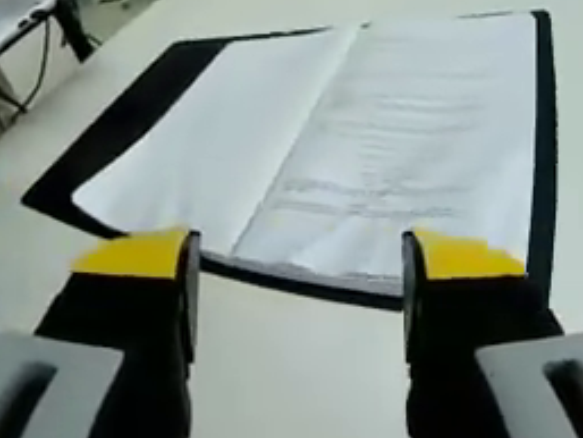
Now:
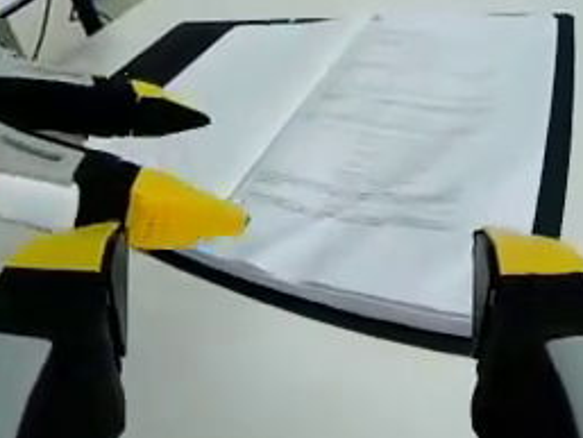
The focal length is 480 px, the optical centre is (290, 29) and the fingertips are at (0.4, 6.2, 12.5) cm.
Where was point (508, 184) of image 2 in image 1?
[508, 174]
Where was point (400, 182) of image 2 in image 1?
[413, 178]
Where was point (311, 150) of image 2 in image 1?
[328, 156]
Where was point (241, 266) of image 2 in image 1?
[283, 267]
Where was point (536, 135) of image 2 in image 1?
[526, 128]
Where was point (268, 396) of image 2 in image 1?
[328, 376]
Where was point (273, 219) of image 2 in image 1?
[305, 221]
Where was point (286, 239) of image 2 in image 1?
[321, 238]
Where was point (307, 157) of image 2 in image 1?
[325, 163]
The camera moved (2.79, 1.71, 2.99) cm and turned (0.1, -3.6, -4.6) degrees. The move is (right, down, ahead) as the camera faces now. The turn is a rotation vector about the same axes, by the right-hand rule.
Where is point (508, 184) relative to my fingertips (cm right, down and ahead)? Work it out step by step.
Same point in image 1: (508, 174)
Lens distortion: too large to triangulate
Depth by eye ≈ 23.5 cm
Right of the camera ≈ 12.0 cm
Down from the camera ≈ 8.5 cm
Offset = (right, down, depth) − fingertips = (12.0, 8.5, 23.5) − (0.4, 6.2, 12.5) = (11.6, 2.3, 11.0) cm
If I closed now, would that point be between the fingertips? no
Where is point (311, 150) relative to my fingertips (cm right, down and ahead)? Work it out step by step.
Same point in image 1: (328, 156)
Lens distortion: small
Without the rotation = (328, 156) rotated by (-0.1, 3.6, 4.6) degrees = (348, 162)
Shift in x = 348 − 311 = 37 px
Pixels from centre = 348 − 290 = 58 px
Depth = (focal length × move right − pixels from centre × move ahead) / shift = (480 × 2.79 − 58 × 2.99) / 37 = (1339.2 − 173.42) / 37 = 1165.78 / 37 = 31.5 cm
Right of the camera ≈ 1.5 cm
Down from the camera ≈ 8.2 cm
Offset = (right, down, depth) − fingertips = (1.5, 8.2, 31.5) − (0.4, 6.2, 12.5) = (1.1, 2.0, 19.0) cm
If I closed now, would that point be between the fingertips? no
